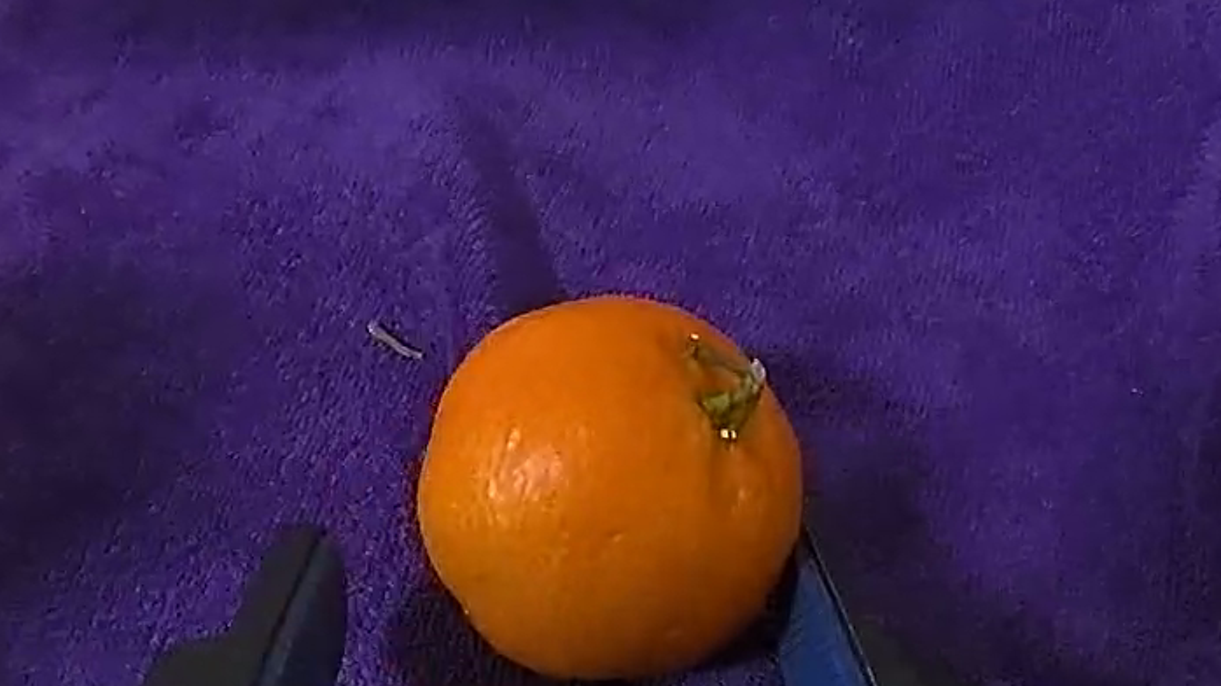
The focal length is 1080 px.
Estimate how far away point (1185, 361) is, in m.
0.127
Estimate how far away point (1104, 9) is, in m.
0.156
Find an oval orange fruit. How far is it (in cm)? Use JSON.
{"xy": [613, 464], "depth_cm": 10.4}
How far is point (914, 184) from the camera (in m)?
0.168
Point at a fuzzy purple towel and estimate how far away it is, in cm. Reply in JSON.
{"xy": [60, 219], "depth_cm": 19.5}
